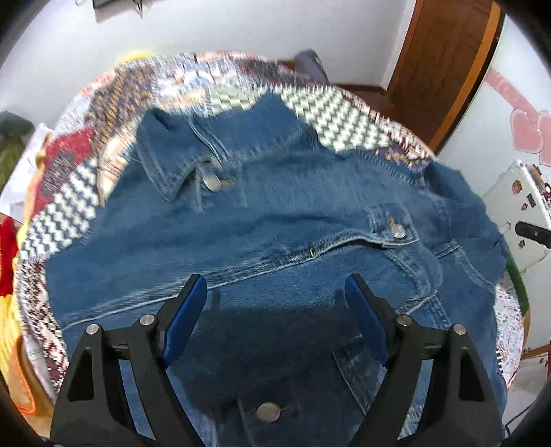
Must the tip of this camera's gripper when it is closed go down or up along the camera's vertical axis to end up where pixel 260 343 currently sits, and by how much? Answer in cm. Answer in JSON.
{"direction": "down", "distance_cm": 5.5}

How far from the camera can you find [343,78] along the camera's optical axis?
4.931ft

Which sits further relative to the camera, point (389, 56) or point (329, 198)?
point (389, 56)

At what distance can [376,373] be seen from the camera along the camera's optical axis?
12.3 cm

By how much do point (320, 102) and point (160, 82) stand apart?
0.364 meters

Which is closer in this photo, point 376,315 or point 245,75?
point 376,315

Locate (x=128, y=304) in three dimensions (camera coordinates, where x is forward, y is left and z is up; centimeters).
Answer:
(13.9, 12.7, -7.2)

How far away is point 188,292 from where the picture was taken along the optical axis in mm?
93

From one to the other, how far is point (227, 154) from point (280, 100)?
104 millimetres

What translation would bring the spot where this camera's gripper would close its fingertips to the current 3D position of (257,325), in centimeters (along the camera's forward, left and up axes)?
(1.3, 1.3, -4.3)

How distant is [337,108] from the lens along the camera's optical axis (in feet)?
1.103

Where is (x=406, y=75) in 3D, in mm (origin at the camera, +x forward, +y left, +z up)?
(1330, -1216, 1359)

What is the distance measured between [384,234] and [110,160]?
1.143 feet

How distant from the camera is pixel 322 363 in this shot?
136mm

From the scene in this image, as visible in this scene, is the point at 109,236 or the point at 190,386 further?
the point at 109,236

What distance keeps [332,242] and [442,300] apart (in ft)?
0.459

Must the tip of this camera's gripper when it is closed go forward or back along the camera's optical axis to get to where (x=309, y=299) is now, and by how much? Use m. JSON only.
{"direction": "forward", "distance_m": 0.027}

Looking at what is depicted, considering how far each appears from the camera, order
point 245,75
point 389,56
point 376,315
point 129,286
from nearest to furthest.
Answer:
point 376,315 < point 129,286 < point 245,75 < point 389,56

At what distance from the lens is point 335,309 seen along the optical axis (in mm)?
153

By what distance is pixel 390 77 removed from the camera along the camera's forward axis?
152.8cm

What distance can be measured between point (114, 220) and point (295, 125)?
0.732 feet

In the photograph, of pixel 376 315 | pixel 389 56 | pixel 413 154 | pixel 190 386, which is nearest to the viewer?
pixel 376 315

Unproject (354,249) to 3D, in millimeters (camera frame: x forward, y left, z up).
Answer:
(177, -69, -25)

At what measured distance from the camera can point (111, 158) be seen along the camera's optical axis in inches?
8.64

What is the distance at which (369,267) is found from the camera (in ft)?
0.554

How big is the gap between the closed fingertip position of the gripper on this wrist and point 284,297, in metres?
0.038

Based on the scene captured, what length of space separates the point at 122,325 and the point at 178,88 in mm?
467
